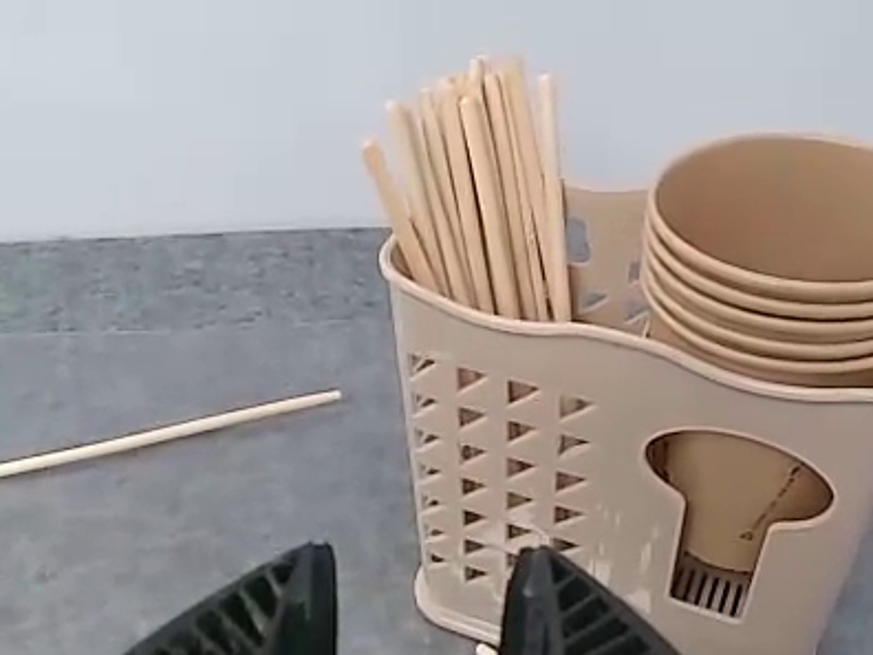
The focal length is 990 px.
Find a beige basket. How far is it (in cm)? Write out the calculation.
Location: (539, 420)
Endpoints: (400, 358), (864, 527)
Apparent span = √((864 - 400)² + (527 - 358)²) = 494 px
Real span ≈ 13.4 cm
Distance = focal length · real span / apparent span = 990 · 13.4 / 494 = 26.9 cm
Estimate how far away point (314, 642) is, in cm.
11.4
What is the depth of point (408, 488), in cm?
42.3
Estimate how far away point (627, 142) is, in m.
0.539
